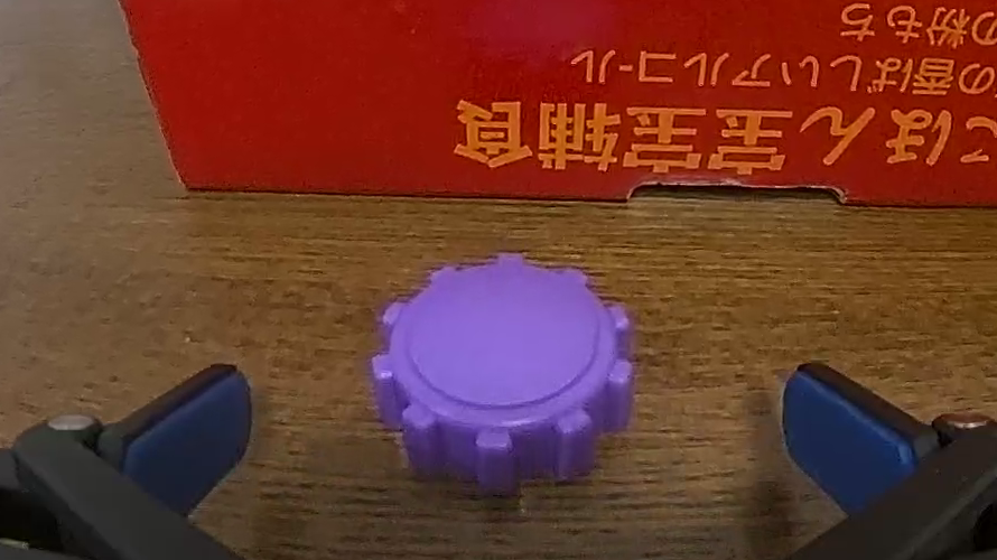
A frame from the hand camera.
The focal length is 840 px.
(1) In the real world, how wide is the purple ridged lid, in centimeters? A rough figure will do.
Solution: 5
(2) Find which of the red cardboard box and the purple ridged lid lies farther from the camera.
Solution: red cardboard box
